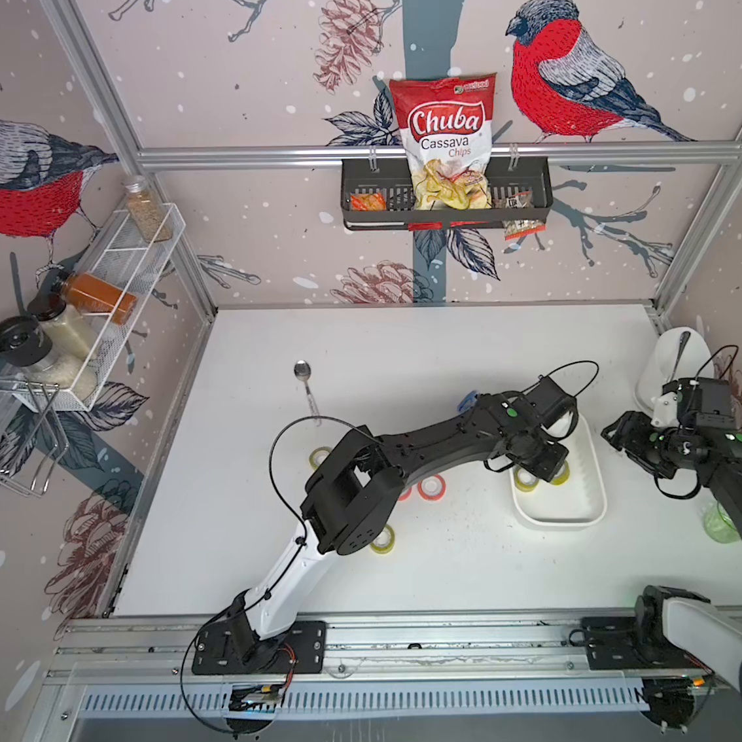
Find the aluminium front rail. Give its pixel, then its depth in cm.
(524, 647), 75.6 cm
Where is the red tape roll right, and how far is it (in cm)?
(434, 488), 91.0 cm
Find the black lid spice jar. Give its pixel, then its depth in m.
(17, 339), 0.589 m
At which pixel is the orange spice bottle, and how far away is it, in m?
(92, 294), 0.728 m
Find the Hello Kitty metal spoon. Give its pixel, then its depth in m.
(302, 368), 1.092 m
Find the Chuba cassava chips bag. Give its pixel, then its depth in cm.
(445, 122), 81.8 cm
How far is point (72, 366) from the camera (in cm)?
64.5
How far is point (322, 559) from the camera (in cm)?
55.5
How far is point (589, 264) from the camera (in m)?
1.210
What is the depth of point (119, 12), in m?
0.778
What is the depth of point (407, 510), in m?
0.890
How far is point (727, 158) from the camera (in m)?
0.942
